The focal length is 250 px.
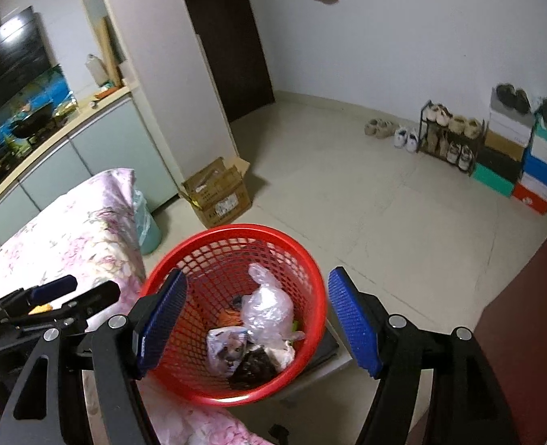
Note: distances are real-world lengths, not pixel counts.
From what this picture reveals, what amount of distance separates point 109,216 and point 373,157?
4.686 ft

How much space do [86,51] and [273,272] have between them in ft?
5.948

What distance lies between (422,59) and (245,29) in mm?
1510

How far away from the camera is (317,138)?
1655mm

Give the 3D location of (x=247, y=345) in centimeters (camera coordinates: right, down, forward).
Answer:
(-3.5, 17.2, 31.6)

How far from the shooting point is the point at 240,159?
1.211 m

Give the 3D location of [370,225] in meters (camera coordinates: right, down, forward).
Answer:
(0.447, 0.015, 1.084)

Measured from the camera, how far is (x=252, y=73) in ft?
6.612

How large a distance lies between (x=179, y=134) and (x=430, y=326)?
4.268ft

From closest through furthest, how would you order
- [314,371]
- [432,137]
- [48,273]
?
[48,273]
[314,371]
[432,137]

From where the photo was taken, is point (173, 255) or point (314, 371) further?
point (314, 371)

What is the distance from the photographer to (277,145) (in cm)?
170.5

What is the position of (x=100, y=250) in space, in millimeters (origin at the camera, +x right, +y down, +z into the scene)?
(-254, 45, 301)

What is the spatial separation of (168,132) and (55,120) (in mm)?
809

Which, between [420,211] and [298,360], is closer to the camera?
[298,360]

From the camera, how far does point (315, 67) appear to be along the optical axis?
175.5 cm

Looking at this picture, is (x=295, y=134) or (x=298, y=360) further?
(x=295, y=134)

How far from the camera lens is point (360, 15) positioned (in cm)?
115.2

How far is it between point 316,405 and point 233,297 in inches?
23.01

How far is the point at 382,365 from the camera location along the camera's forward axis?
0.064 metres

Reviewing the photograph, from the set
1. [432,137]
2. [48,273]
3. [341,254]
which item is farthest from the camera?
[432,137]

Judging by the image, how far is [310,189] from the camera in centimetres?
132.0

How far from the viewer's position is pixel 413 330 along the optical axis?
0.236 ft
